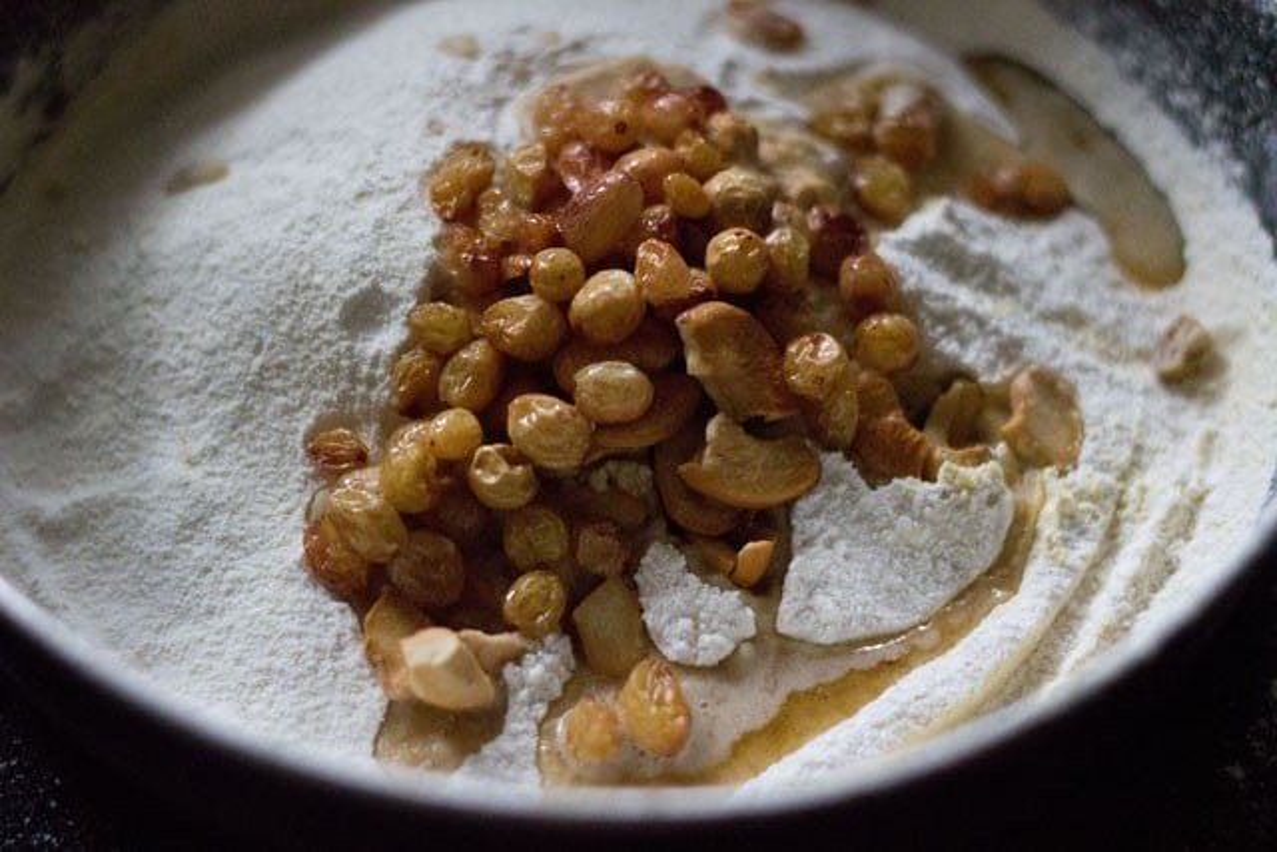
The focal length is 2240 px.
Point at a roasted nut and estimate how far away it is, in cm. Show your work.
Pixel: (751, 467)
Edges: (679, 465), (819, 473)
Size in the image = √((819 − 679)² + (473 − 465)²) = 140 px
True size ≈ 2.0 cm
Distance from the camera = focal length × true size ÷ size in the image = 2240 × 2.0 ÷ 140 = 32.0 cm
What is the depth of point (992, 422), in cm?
34.2
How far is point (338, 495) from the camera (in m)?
0.32
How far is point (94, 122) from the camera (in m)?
0.37
